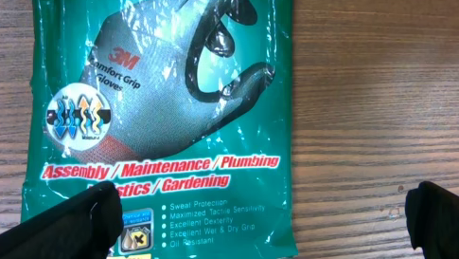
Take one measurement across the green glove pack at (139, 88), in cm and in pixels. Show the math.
Actual size ≈ 12.9 cm
Endpoints: (32, 88), (291, 88)
Apparent size = 291 - 32 = 259 px
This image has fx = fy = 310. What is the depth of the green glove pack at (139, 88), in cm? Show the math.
Depth = focal length · actual size / apparent size = 310 · 12.9 / 259 = 15.4 cm
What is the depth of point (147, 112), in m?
0.15
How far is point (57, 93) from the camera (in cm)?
14.3
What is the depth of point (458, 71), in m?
0.22
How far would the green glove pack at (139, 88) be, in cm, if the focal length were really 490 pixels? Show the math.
Depth = focal length · actual size / apparent size = 490 · 12.9 / 259 = 24.4 cm
